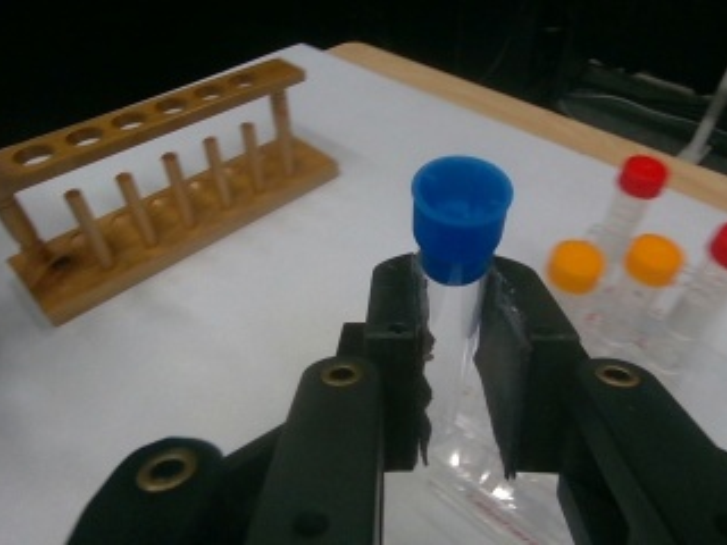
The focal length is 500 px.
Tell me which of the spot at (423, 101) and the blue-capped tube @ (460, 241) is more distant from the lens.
spot at (423, 101)
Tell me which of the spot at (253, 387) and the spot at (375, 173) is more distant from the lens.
spot at (375, 173)
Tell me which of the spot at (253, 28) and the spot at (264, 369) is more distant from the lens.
spot at (253, 28)
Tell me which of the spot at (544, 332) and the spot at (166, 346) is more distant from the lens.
spot at (166, 346)
